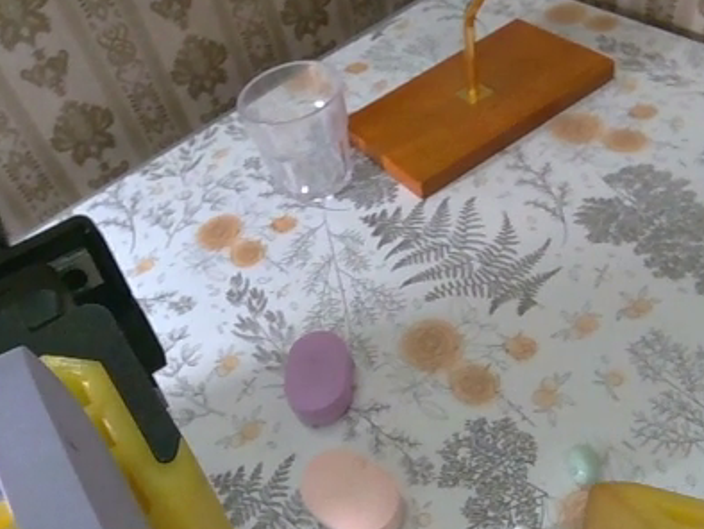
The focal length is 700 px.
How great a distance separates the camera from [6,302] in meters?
0.141

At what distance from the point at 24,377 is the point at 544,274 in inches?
17.04

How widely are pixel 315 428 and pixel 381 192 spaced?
8.51 inches

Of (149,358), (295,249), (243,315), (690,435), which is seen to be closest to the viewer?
(149,358)

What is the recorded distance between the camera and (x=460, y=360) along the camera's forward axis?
451 millimetres

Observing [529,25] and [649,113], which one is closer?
[649,113]

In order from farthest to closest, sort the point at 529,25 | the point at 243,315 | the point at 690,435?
the point at 529,25 > the point at 243,315 > the point at 690,435

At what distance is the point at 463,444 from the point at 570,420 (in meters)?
0.063

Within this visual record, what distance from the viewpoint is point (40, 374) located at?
91 mm

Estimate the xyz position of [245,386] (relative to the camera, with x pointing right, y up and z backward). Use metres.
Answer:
(-0.072, -0.083, -0.471)

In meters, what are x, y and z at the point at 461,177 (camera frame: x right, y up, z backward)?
(0.088, 0.070, -0.565)

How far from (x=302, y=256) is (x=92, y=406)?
419mm

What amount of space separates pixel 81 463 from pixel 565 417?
369 mm

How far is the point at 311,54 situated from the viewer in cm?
82.0

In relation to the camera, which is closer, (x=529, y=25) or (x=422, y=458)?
(x=422, y=458)

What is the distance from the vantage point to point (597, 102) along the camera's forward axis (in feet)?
1.947

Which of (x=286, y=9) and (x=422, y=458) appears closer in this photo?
(x=422, y=458)

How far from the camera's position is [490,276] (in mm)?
492

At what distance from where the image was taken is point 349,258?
53.2cm

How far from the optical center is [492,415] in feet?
1.380

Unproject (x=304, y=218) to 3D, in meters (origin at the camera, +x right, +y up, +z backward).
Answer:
(-0.039, 0.037, -0.572)

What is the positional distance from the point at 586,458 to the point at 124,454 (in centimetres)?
31.8

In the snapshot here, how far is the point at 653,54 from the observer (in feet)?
2.038
